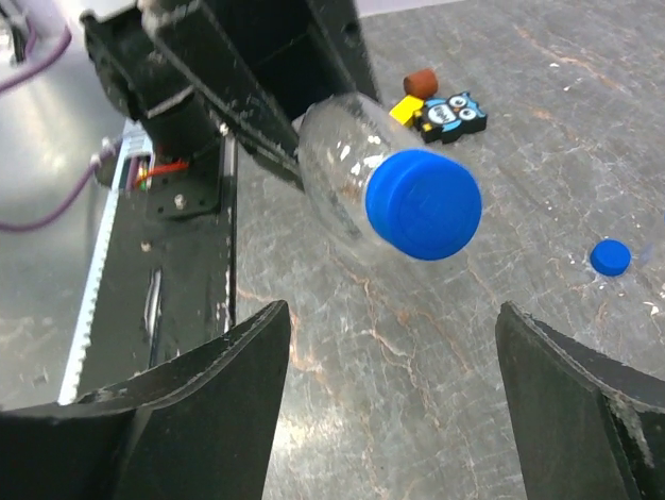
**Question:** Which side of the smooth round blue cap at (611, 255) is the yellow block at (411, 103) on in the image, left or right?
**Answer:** Left.

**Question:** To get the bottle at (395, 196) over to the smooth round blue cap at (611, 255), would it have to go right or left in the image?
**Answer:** Right.

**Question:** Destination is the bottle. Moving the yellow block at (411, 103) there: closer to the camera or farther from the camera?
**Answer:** Closer.

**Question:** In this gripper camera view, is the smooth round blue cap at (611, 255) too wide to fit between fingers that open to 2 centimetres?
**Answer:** Yep.

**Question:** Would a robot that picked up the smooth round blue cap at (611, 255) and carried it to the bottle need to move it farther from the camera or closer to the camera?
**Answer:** Closer.

